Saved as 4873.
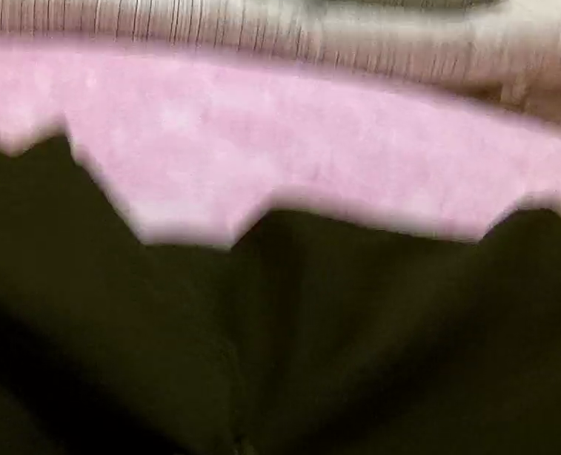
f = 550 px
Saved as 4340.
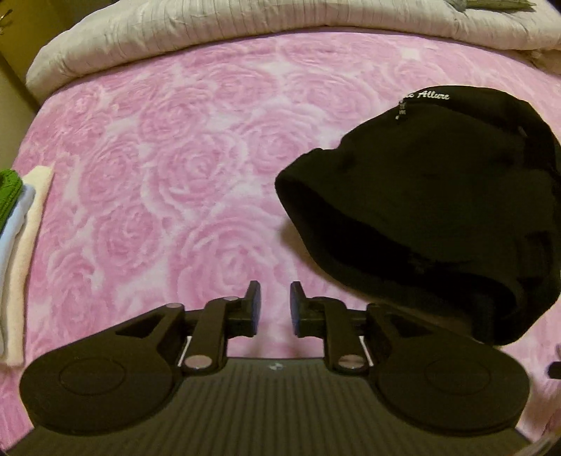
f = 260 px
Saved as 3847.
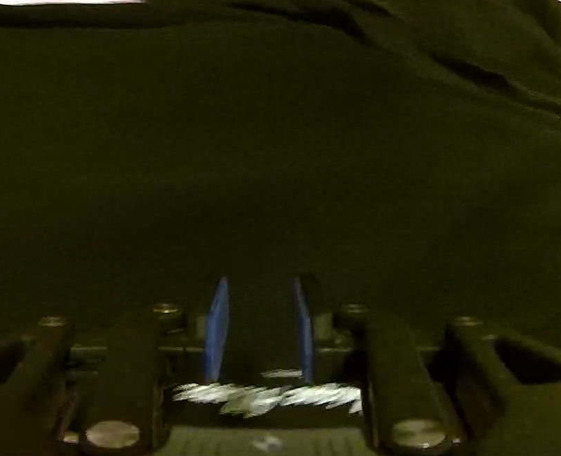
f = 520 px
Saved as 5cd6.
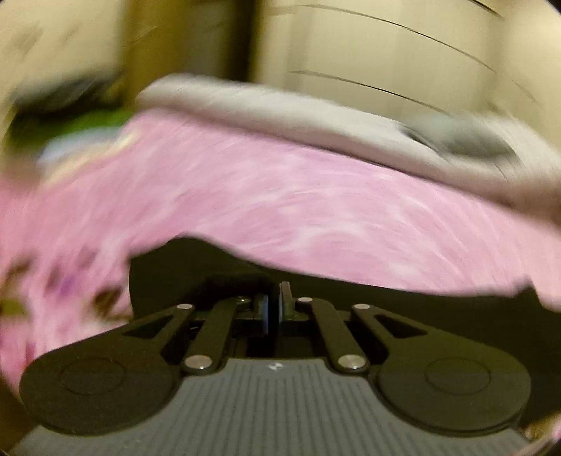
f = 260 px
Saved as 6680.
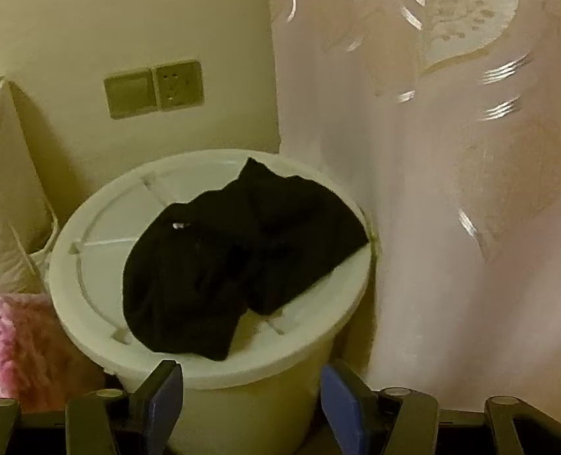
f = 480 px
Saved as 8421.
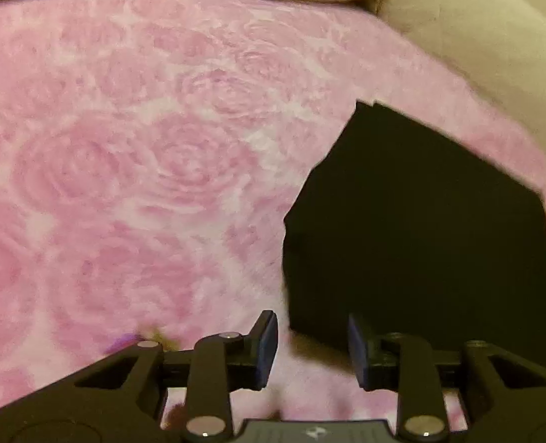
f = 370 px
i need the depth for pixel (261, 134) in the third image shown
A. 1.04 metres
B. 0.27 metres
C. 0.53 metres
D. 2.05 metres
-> B
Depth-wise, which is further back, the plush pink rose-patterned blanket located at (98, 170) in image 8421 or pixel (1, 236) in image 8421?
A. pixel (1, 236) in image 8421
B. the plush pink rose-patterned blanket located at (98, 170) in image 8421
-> B
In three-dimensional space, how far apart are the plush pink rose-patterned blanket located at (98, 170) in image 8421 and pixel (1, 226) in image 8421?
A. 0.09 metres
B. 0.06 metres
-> A
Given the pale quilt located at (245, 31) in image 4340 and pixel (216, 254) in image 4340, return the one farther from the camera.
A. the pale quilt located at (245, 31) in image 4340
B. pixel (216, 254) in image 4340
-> A
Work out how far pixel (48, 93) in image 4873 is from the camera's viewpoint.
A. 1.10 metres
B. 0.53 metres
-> B
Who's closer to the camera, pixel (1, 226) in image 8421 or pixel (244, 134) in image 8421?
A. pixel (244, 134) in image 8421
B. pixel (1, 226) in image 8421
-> B
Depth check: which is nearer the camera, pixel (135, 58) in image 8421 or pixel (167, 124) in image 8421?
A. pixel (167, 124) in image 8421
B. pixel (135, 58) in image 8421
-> A
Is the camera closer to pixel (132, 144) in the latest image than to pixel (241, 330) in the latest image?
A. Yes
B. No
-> B
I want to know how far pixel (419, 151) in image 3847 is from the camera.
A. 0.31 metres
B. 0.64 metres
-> A
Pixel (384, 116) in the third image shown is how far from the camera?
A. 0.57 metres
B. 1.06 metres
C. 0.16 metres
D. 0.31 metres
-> D
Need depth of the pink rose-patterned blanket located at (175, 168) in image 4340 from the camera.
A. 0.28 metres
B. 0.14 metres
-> A
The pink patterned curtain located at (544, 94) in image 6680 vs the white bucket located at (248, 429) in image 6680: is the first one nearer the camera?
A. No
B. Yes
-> B
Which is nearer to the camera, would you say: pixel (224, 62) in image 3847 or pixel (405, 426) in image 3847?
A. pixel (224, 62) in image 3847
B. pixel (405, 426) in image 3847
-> B
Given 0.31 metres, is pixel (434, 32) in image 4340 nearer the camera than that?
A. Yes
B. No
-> B
